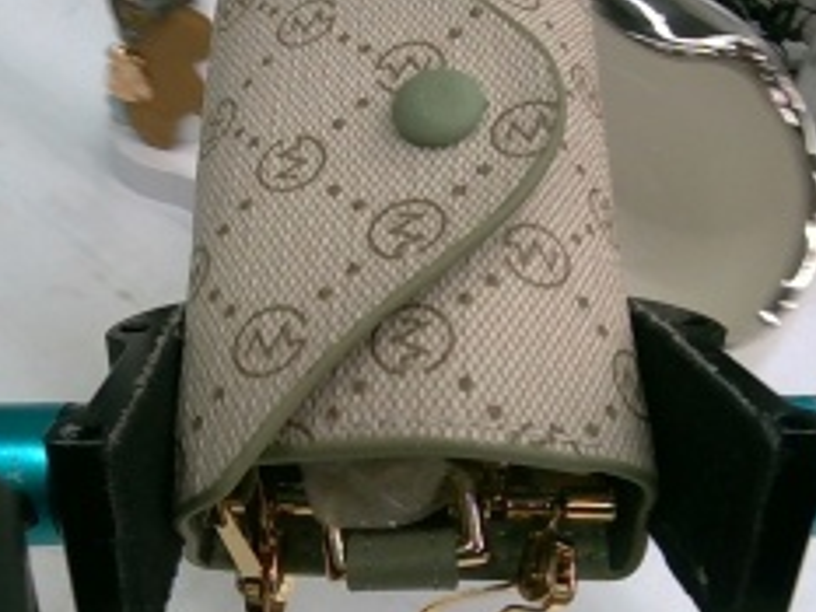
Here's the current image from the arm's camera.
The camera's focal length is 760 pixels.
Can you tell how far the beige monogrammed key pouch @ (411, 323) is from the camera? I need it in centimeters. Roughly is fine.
~9 centimeters
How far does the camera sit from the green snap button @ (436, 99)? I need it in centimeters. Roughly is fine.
~9 centimeters
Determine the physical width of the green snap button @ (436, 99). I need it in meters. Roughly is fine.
~0.01 meters
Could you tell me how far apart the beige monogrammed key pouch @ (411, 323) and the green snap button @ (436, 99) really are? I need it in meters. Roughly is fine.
~0.03 meters
